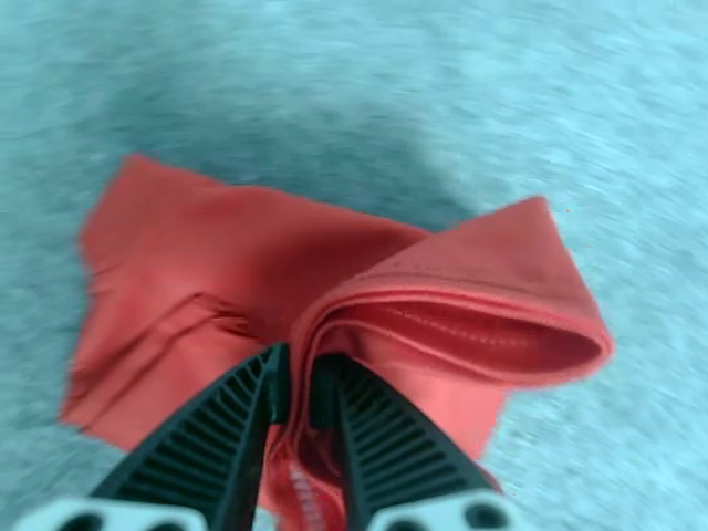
Of pixel (262, 23) and pixel (216, 271), which is a longer way from the camera? pixel (262, 23)
Need to know the nearer one: pixel (123, 498) or pixel (69, 341). pixel (123, 498)
Which one is farther, camera-wise: pixel (422, 61) or pixel (449, 459)? pixel (422, 61)
Using depth, how far is pixel (216, 271) from pixel (69, 341)? 11 cm
